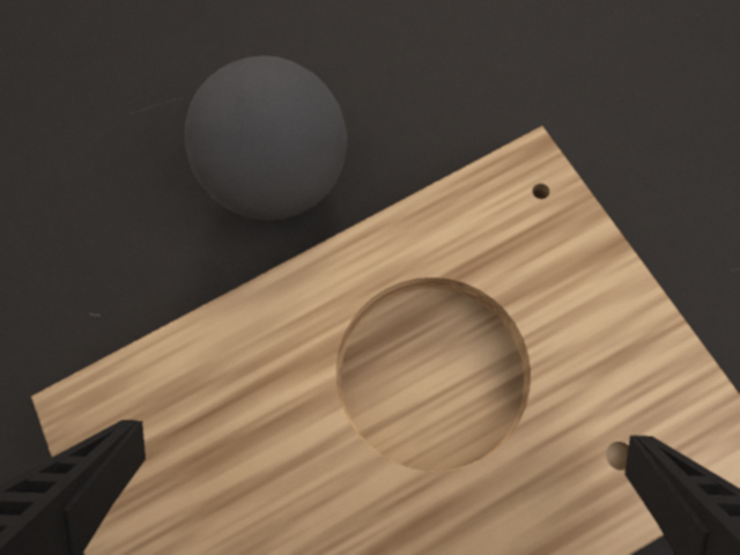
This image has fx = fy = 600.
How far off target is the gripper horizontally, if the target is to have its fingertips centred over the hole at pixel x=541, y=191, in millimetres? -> 76
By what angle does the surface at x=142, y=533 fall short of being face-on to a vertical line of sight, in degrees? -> 0
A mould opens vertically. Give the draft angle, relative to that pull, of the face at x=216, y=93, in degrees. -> 67
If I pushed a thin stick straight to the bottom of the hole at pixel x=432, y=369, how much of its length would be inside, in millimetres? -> 10
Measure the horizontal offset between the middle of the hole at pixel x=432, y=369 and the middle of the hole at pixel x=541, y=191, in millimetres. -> 55
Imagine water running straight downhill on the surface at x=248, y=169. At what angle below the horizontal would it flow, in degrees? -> 50
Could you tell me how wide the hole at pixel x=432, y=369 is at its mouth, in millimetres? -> 47
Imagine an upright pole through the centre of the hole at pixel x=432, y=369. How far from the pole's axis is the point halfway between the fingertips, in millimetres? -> 21
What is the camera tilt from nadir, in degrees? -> 18
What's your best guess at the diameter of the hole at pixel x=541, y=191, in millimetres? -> 5
